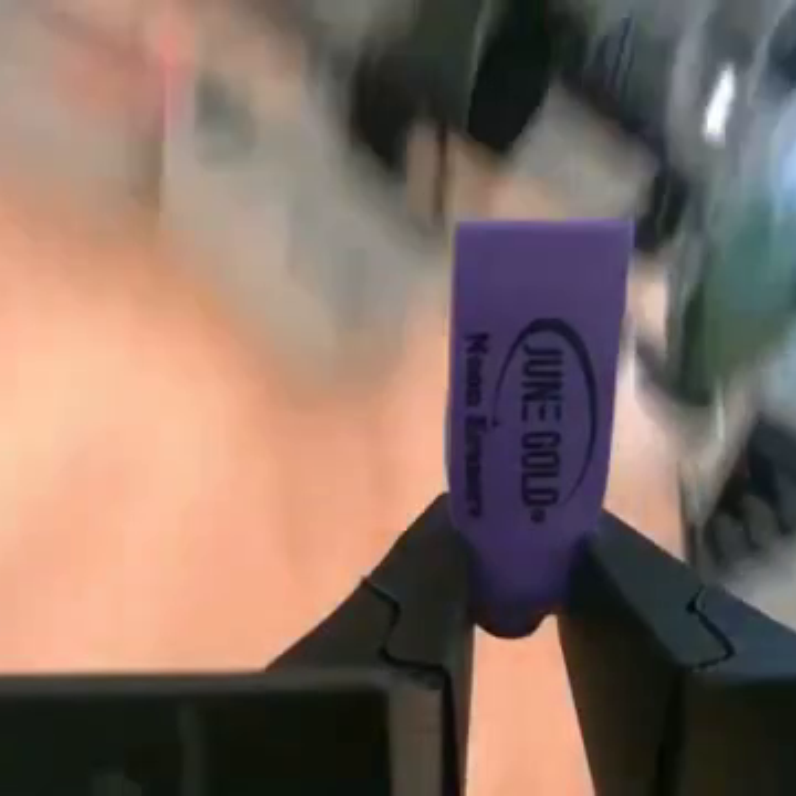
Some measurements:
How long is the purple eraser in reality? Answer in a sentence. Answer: My estimate is 5.0 centimeters.
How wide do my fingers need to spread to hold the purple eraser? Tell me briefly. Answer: Approximately 1.9 centimeters.
